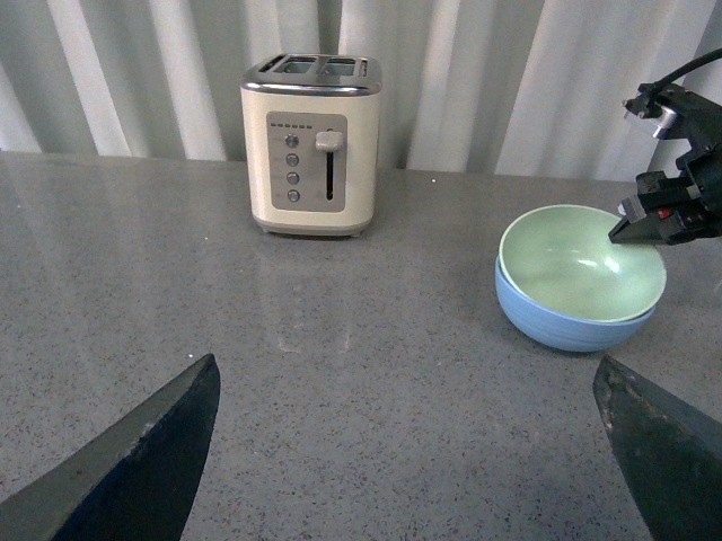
Which one is more distant from the lens: the surface at 457,142 or the surface at 712,282? Answer in a sentence.
The surface at 457,142 is further.
What's the difference between how far the surface at 402,254 is and how far the surface at 141,410 is from the camera? Answer in a sentence.
The gap is 45.7 cm.
I want to know how far the surface at 604,335 is from the camera. Tell me briefly.
Around 35.0 cm.
Tell me the distance between the camera and the surface at 187,120. Answer in a sentence.
It's roughly 74.5 cm from the lens.
The surface at 715,393 is less than 20 cm from camera, true? Write 1 for yes and 0 for no.
0
Find the distance between the surface at 457,142 and the surface at 712,282. Tell me briefly.
Roughly 41.4 cm in a straight line.
